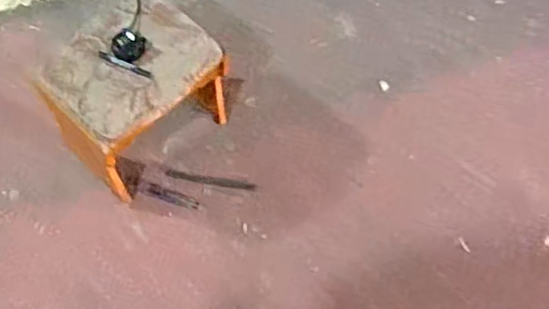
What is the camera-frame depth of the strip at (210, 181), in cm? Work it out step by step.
Edge pixels: (163, 174), (256, 187)
Real size across the line of sight ~ 26.0 cm
Size in pixels = sqrt((256 - 163)**2 + (187 - 174)**2) = 94 px
Focal length ~ 620 px
Depth = focal length * real size / size in pixels = 620 * 26.0 / 94 = 171.5 cm
